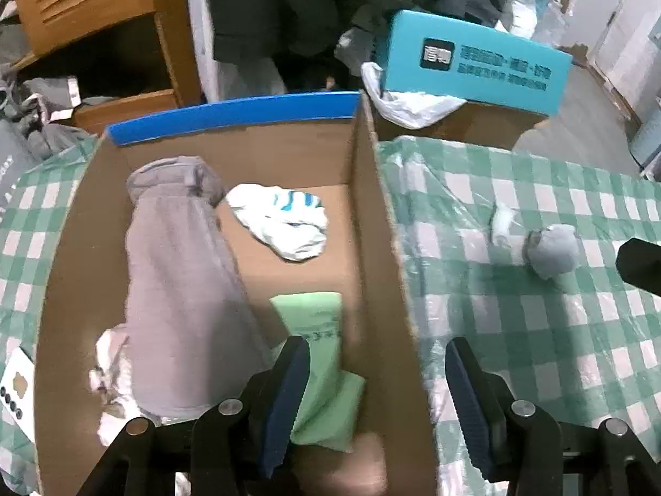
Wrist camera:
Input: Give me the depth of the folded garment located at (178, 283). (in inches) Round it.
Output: Around 9 inches.
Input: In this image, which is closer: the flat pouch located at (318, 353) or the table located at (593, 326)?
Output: Pretty sure it's the flat pouch.
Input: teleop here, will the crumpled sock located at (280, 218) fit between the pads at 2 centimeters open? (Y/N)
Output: N
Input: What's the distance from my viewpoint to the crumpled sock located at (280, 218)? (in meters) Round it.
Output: Roughly 0.25 meters.
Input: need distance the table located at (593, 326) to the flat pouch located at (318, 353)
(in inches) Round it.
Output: About 11 inches, straight-line.
